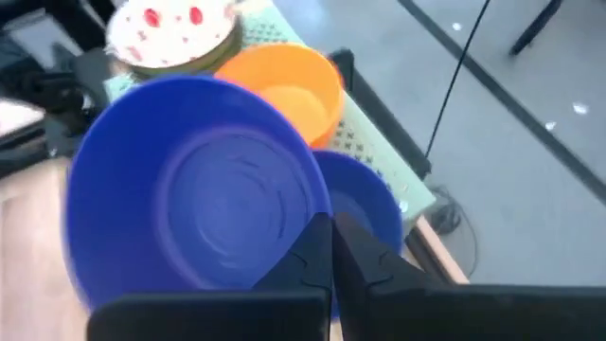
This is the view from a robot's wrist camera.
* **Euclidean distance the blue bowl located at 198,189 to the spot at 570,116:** 1.755 metres.
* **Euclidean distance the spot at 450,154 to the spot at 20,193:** 1.392 metres.
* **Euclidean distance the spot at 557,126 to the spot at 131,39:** 1.668 metres.
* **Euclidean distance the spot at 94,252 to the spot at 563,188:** 1.586 metres.
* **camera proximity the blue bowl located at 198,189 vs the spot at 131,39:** The blue bowl located at 198,189.
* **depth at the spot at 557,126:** 1.342 metres.
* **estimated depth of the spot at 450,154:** 1.334 metres.
